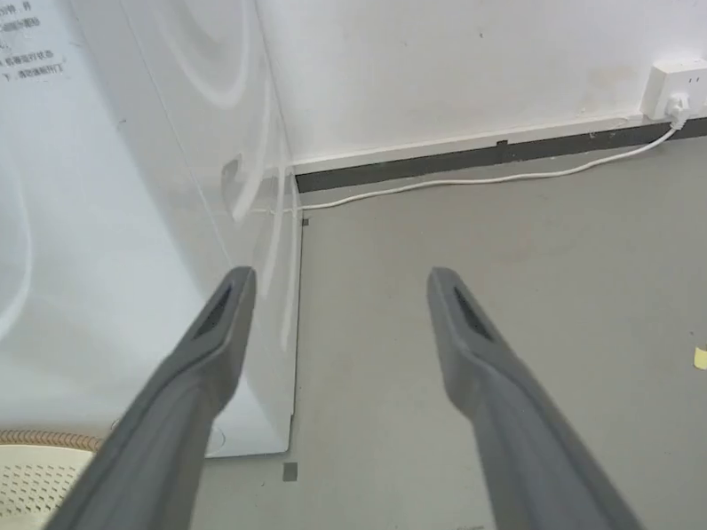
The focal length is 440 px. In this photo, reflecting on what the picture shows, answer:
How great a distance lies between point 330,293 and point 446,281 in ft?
1.929

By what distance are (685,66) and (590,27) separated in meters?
0.190

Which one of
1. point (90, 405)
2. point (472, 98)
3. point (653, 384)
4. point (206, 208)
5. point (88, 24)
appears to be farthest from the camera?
point (472, 98)

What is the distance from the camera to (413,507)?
459 millimetres

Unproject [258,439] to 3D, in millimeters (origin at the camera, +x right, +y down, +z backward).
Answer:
(-101, 183, -456)

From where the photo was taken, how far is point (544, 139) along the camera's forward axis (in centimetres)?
81.9

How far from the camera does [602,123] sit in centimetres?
80.8

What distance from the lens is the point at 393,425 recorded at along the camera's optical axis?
0.525 metres

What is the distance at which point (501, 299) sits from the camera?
2.101 ft

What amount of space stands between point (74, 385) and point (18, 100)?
0.874 feet

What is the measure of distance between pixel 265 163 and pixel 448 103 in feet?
1.274

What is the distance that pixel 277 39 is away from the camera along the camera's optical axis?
678 mm

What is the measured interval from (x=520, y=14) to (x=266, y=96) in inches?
16.61

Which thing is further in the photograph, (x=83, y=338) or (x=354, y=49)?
(x=354, y=49)

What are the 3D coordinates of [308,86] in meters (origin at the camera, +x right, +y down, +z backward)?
(-0.078, -0.308, -0.731)

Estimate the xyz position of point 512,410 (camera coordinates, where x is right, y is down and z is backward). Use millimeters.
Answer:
(26, 24, -74)

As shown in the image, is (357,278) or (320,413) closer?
(320,413)

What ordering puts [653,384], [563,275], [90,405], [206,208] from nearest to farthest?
[206,208]
[90,405]
[653,384]
[563,275]

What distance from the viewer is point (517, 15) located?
0.681m

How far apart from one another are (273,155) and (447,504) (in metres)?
0.484

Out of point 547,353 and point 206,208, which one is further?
point 547,353

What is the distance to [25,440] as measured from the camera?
38.4cm

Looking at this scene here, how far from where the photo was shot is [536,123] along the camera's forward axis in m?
0.808
